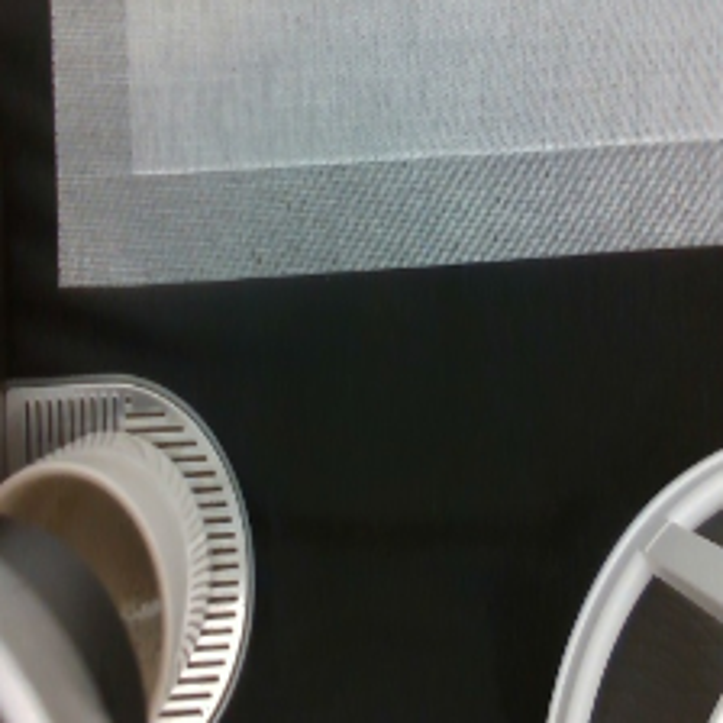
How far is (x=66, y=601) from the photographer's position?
227mm

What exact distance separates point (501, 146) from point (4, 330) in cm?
28.4

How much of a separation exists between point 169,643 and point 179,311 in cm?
14.7

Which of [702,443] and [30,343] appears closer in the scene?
[30,343]

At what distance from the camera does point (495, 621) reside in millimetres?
460

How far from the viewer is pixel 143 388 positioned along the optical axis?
426mm

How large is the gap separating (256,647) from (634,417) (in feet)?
0.772

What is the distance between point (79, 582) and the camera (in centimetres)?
23.9

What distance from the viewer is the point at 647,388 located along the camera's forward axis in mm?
466

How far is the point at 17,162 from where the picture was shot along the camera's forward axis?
44.3 cm

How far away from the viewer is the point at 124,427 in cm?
42.4

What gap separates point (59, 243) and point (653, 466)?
0.349 meters

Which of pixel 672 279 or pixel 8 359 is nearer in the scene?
pixel 8 359

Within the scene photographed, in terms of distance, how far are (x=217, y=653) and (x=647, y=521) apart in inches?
9.62

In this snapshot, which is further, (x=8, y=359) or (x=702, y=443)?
(x=702, y=443)

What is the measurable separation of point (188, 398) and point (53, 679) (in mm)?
259

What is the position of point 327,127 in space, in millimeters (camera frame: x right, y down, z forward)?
(-26, -90, 456)

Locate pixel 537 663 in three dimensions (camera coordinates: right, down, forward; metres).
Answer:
(0.095, 0.116, 0.462)

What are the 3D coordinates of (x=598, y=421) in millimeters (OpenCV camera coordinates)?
(131, 23, 464)

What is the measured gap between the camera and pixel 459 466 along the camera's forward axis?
458 mm

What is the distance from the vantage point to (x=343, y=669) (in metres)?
0.455
